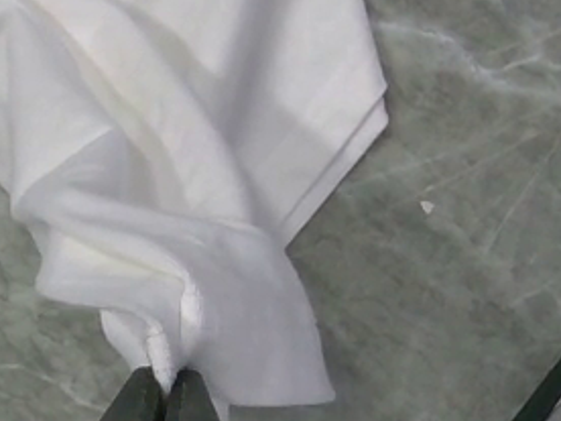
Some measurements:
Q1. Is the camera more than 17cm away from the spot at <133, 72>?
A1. Yes

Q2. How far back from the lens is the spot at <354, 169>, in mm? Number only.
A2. 317

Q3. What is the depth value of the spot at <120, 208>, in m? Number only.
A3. 0.205

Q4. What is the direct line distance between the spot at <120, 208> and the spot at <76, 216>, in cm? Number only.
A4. 1.2

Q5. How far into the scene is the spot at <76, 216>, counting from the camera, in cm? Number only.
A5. 20.2

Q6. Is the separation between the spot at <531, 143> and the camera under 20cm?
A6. No

